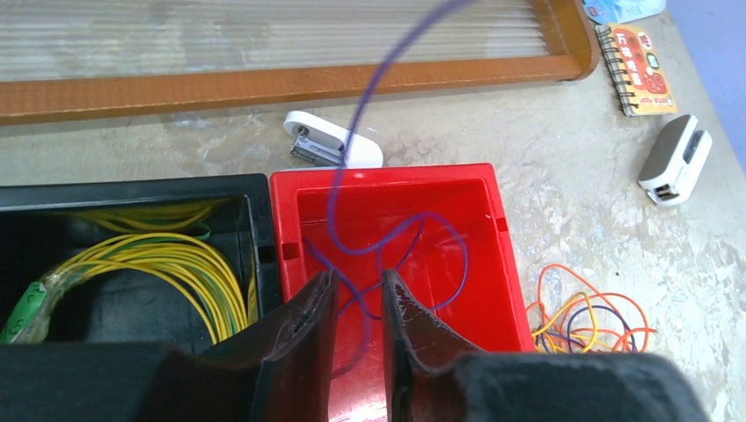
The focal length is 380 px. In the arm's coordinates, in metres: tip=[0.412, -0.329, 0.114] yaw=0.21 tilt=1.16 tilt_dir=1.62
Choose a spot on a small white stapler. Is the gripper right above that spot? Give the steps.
Small white stapler: at (672, 169)
Spot straight below the gripper: (311, 297)
Gap right in the picture ≈ 0.326 m
Gap up in the picture ≈ 0.125 m
Picture right, in the arm's axes = (cos(yaw), sin(yaw)) = (cos(0.21), sin(0.21)) = (0.978, 0.208)
Picture up, in the arm's axes = (-sin(yaw), cos(yaw)) = (-0.208, 0.978)
Move = gap right × picture right + gap up × picture up = 0.326 × (0.978, 0.208) + 0.125 × (-0.208, 0.978) = (0.293, 0.190) m
Goal = tip + move = (0.412, -0.329) + (0.293, 0.190) = (0.705, -0.139) m
Distance to move = √(0.293² + 0.190²) = 0.349 m
Lined up (within 0.02 m)? 0.349 ≥ 0.02, so no
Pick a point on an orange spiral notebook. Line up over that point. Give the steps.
Orange spiral notebook: at (632, 63)
Spot straight below the gripper: (311, 297)
Gap right in the picture ≈ 0.321 m
Gap up in the picture ≈ 0.249 m
Picture right, in the arm's axes = (cos(yaw), sin(yaw)) = (cos(0.21), sin(0.21)) = (0.978, 0.208)
Picture up, in the arm's axes = (-sin(yaw), cos(yaw)) = (-0.208, 0.978)
Move = gap right × picture right + gap up × picture up = 0.321 × (0.978, 0.208) + 0.249 × (-0.208, 0.978) = (0.262, 0.310) m
Goal = tip + move = (0.412, -0.329) + (0.262, 0.310) = (0.674, -0.019) m
Distance to move = √(0.262² + 0.310²) = 0.406 m
Already lined up (within 0.02 m)? 0.406 ≥ 0.02, so no
